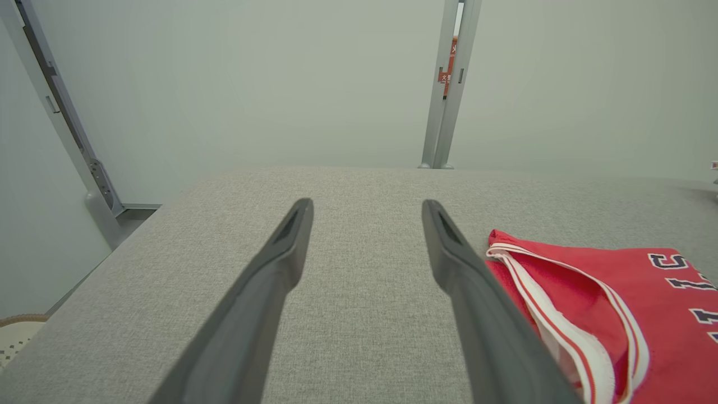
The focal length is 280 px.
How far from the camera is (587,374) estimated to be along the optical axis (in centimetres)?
15.0

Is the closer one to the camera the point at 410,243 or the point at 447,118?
the point at 410,243

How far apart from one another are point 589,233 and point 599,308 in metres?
0.166

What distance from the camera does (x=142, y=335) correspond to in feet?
0.712

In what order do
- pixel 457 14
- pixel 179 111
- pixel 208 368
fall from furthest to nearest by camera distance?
pixel 179 111, pixel 457 14, pixel 208 368

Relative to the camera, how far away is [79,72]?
2.242 ft

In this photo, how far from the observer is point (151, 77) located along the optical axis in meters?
0.695

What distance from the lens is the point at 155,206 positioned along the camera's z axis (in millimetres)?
910

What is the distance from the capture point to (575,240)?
318 millimetres

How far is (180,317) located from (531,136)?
88.1 cm

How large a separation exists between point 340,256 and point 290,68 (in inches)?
22.43

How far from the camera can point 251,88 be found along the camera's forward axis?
0.712m

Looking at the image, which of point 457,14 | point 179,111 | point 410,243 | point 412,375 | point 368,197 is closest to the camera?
point 412,375

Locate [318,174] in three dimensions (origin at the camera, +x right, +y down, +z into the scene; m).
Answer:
(-0.071, -0.029, 0.459)

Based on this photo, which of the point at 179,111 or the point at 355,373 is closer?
the point at 355,373

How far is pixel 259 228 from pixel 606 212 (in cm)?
47.1

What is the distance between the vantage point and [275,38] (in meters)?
0.651

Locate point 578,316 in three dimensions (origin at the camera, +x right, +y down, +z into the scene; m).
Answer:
(0.168, 0.097, 0.204)

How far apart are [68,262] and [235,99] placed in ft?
1.783

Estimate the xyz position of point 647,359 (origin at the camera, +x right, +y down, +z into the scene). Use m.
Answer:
(0.187, 0.110, 0.165)

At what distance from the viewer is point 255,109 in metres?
0.742

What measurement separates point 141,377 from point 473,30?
808 mm

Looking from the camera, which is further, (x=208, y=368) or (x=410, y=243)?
(x=410, y=243)
